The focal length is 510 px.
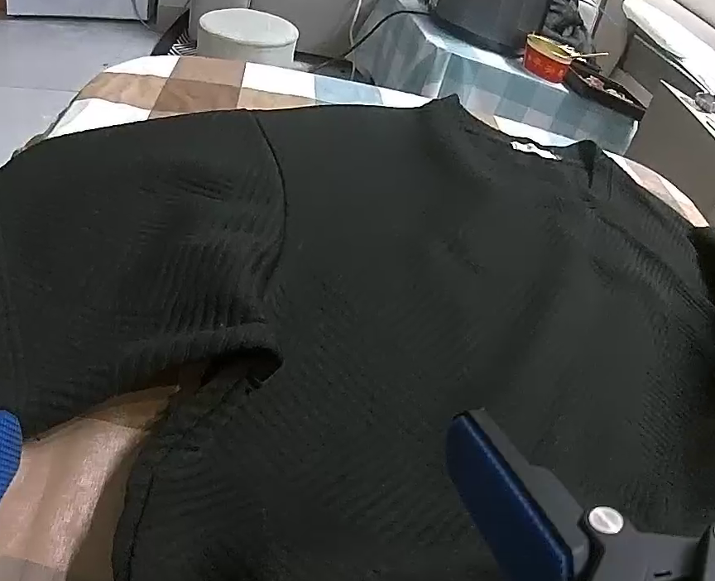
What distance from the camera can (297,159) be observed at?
1.229ft

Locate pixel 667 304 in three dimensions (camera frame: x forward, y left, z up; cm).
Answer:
(39.4, -27.9, -1.5)

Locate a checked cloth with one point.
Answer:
(213, 84)

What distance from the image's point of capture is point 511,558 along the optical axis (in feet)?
0.276

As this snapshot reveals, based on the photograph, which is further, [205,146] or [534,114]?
[534,114]

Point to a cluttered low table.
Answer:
(492, 57)

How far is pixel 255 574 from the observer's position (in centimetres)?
17.0

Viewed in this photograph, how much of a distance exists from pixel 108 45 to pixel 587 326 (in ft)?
6.558

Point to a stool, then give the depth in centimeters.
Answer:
(247, 31), 130.1 centimeters

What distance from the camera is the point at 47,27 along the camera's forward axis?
170.5cm

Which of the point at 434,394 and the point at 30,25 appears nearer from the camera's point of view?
the point at 434,394

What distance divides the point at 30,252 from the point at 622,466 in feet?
1.229

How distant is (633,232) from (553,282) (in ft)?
0.522

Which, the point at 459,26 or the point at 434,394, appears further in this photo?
the point at 459,26

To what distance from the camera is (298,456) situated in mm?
221

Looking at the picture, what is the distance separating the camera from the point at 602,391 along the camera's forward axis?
0.315 meters

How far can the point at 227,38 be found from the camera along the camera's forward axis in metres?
1.255

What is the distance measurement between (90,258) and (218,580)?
0.177 metres

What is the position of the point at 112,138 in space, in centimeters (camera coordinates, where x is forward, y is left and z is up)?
(33.1, 17.4, 11.2)

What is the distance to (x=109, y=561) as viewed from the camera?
6.95 inches
